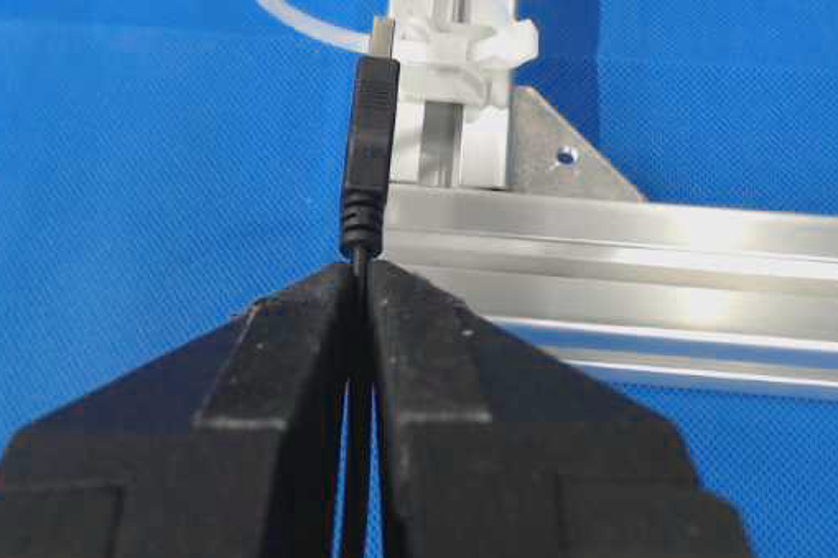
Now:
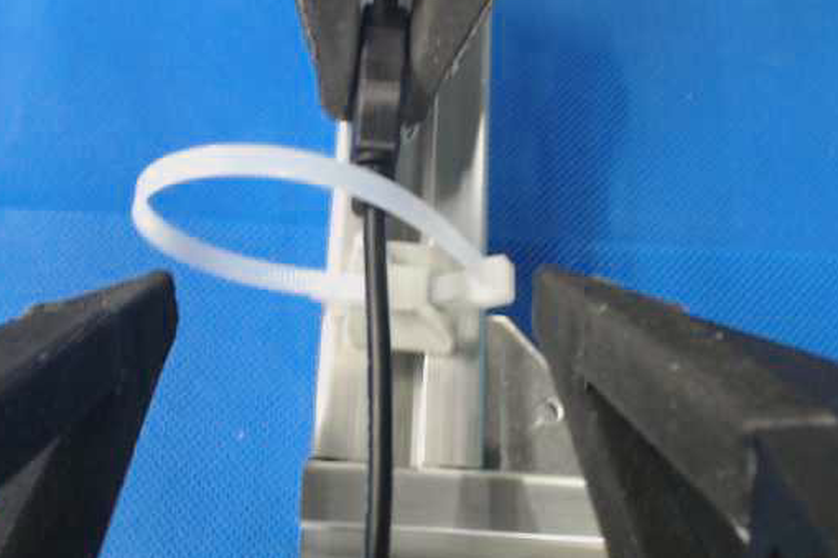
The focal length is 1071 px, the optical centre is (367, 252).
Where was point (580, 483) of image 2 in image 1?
[588, 203]
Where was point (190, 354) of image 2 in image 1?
[268, 138]
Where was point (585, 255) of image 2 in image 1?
[600, 65]
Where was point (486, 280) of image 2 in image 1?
[515, 37]
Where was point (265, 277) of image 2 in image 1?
[335, 36]
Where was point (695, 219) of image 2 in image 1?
[699, 41]
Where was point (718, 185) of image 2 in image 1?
[720, 15]
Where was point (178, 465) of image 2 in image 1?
[257, 219]
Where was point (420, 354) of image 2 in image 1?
[460, 105]
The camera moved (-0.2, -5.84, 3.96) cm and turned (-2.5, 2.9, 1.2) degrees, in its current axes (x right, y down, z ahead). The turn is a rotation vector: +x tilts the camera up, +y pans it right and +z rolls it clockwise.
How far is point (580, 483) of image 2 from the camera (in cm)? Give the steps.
Match in image 1: (588, 203)
Lens distortion: small
With the camera's turn undone = (588, 203) rotated by (2.5, -2.9, -1.2) degrees = (531, 153)
Disparity in y = 153 - 483 = -330 px
Pixels from centre = 153 - 252 = -99 px
Depth = (focal length * move down - pixels from centre * move ahead) / disparity = (1071 * (-5.84) - (-99) * 3.96) / (-330) = (-6254.64 - (-392.04)) / (-330) = -5862.6 / (-330) = 17.8 cm
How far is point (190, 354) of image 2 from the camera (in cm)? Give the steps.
Match in image 1: (268, 138)
Lens distortion: small
With the camera's turn undone = (268, 138) rotated by (2.5, -2.9, -1.2) degrees = (209, 92)
Disparity in y = 92 - 354 = -262 px
Pixels from centre = 92 - 252 = -160 px
Depth = (focal length * move down - pixels from centre * move ahead) / disparity = (1071 * (-5.84) - (-160) * 3.96) / (-262) = (-6254.64 - (-633.6)) / (-262) = -5621.04 / (-262) = 21.5 cm
